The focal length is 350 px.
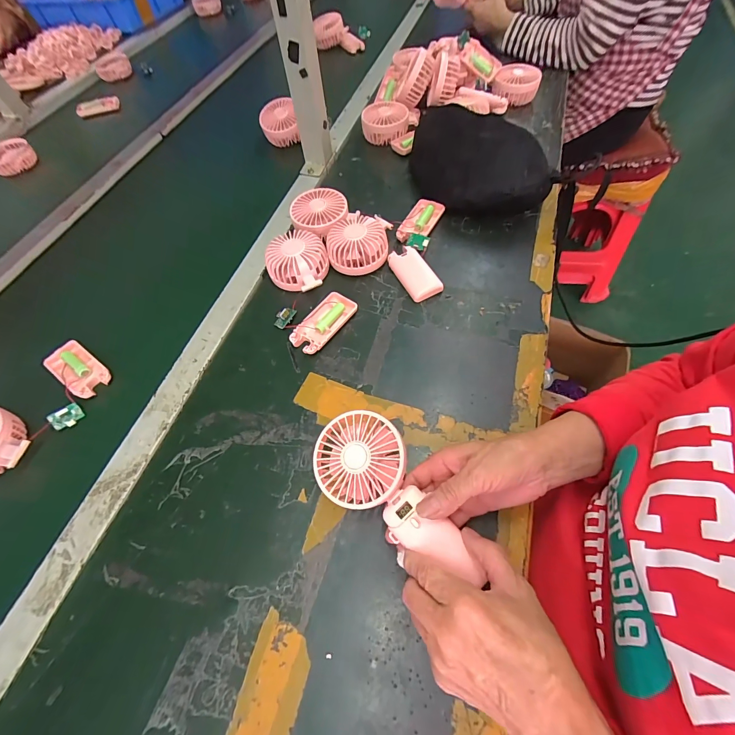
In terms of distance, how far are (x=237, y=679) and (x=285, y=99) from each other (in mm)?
852

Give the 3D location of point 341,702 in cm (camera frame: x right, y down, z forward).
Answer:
(-2.1, 26.5, 27.6)

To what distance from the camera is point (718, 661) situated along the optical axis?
16.1 cm

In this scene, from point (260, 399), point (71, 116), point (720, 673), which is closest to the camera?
point (720, 673)

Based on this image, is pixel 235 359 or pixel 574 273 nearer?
pixel 235 359

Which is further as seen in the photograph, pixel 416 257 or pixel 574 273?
pixel 574 273

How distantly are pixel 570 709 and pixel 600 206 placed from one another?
119.5 centimetres

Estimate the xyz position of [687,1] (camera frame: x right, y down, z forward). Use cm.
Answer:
(61.5, -70.5, 67.0)

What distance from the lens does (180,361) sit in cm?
43.9

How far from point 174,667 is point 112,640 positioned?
0.065 metres

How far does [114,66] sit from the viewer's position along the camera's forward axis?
33.15 inches

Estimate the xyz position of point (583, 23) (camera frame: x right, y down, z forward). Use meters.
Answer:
(0.435, -0.691, 0.699)

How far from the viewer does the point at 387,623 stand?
0.298 metres

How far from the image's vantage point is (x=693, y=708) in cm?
16.3

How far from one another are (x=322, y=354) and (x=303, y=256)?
0.143m

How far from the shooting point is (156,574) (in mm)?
329

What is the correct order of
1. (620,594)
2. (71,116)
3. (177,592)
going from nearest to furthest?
(620,594), (177,592), (71,116)

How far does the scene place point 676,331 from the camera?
124.5 centimetres

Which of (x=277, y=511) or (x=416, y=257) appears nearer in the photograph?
(x=277, y=511)

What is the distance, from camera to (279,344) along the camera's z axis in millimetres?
453

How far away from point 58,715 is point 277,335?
0.393 m

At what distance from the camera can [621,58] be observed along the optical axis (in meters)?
0.756

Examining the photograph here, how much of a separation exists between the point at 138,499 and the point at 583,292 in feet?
4.628
